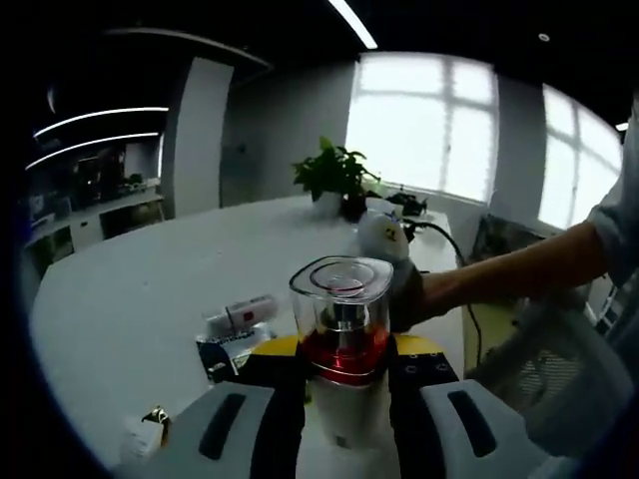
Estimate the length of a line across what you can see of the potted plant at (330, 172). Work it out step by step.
True span ≈ 27.6 cm
Edges: (314, 156), (354, 197)
Apparent span = sqrt((354 - 314)^2 + (197 - 156)^2) = 57 px
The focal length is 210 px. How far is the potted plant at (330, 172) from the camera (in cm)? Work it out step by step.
Distance = focal length * true span / apparent span = 210 * 27.6 / 57 = 101.7 cm
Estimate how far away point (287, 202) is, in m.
1.328
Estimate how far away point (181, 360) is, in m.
0.189
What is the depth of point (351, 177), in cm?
96.5
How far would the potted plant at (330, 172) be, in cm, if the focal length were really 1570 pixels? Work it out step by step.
Distance = focal length * true span / apparent span = 1570 * 27.6 / 57 = 760.2 cm
